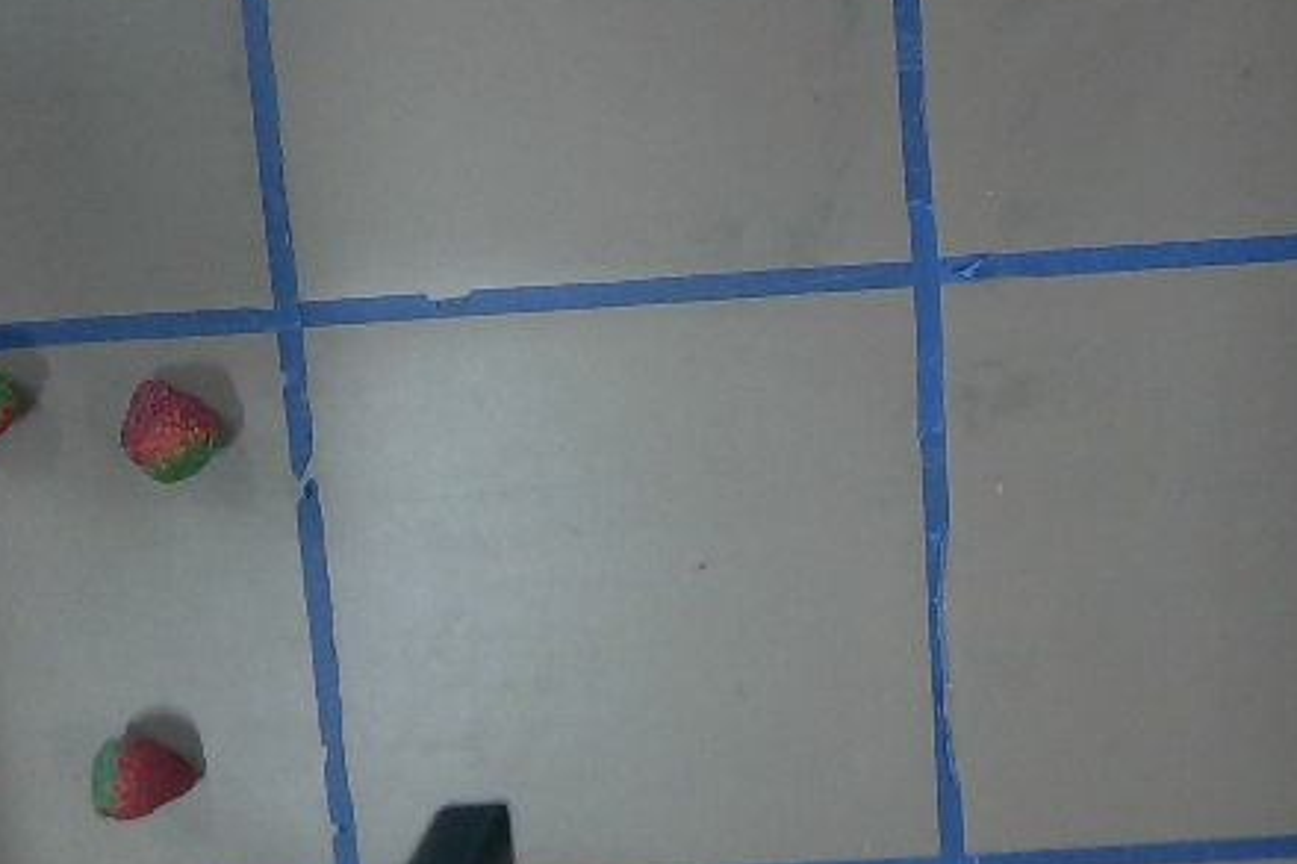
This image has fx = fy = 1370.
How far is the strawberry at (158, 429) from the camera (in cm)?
47.7
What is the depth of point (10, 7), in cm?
50.8
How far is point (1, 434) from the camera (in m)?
0.52
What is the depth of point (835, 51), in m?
0.51
